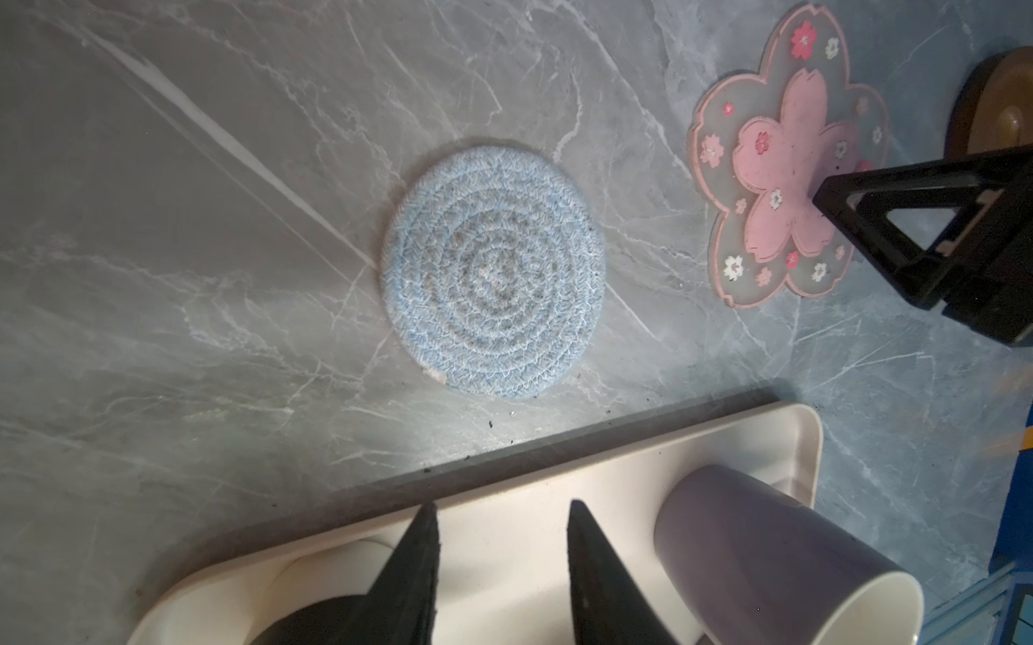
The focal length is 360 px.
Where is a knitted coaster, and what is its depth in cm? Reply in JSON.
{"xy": [493, 276], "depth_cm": 16.1}
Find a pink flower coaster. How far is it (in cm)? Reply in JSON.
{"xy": [801, 126], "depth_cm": 20.7}
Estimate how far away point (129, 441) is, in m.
0.13
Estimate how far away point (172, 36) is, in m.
0.12
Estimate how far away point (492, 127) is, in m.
0.15
